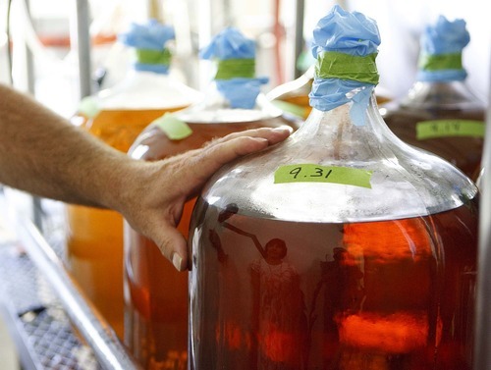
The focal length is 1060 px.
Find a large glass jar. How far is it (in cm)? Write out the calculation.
Pixel: (119, 132)
Edge pixels: (89, 297), (154, 21)
Apparent span = √((154 − 89)² + (297 − 21)²) = 284 px
True span ≈ 40.1 cm
Depth = focal length × true span ÷ apparent span = 1060 × 40.1 ÷ 284 = 149.7 cm
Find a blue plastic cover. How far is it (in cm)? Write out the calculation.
Pixel: (350, 43)
Edge pixels: (346, 11), (354, 123)
Apparent span = √((354 − 346)² + (123 − 11)²) = 112 px
True span ≈ 9.9 cm
Depth = focal length × true span ÷ apparent span = 1060 × 9.9 ÷ 112 = 93.7 cm
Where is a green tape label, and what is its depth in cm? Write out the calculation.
Pixel: (323, 175)
Edge pixels: (275, 172), (370, 177)
Apparent span = √((370 − 275)² + (177 − 172)²) = 95 px
True span ≈ 8.5 cm
Depth = focal length × true span ÷ apparent span = 1060 × 8.5 ÷ 95 = 94.8 cm
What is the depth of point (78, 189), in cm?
119.1
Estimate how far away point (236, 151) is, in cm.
99.4
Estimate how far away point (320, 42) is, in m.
0.946
